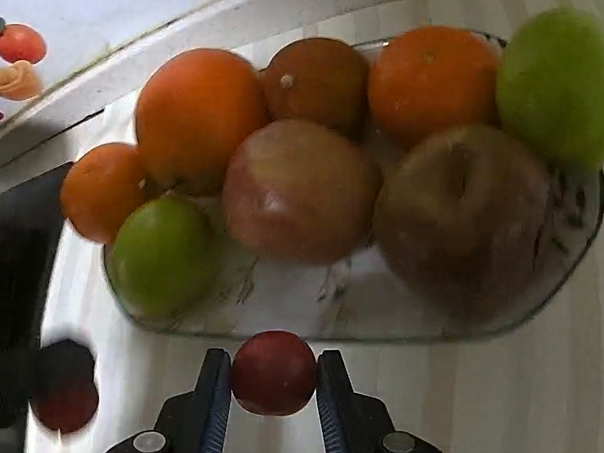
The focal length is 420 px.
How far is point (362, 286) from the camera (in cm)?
18.7
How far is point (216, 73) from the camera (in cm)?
19.0
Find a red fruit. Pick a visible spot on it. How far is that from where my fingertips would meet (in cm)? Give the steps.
Where the fingertips would meet: pixel (275, 371), depth ≈ 12.9 cm
Red fruit: pixel (273, 371), depth ≈ 11.9 cm
Forward = object depth − fingertip depth = 11.9 − 12.9 = -1.0 cm
Right of the fingertips ≈ -0.1 cm
Down from the fingertips ≈ -0.3 cm
Total distance = √(forward² + right² + down²) = √((-1.0)² + (-0.1)² + (-0.3)²) = 1.0 cm
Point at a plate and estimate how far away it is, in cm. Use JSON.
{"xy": [571, 261], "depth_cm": 12.8}
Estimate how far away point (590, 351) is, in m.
0.13
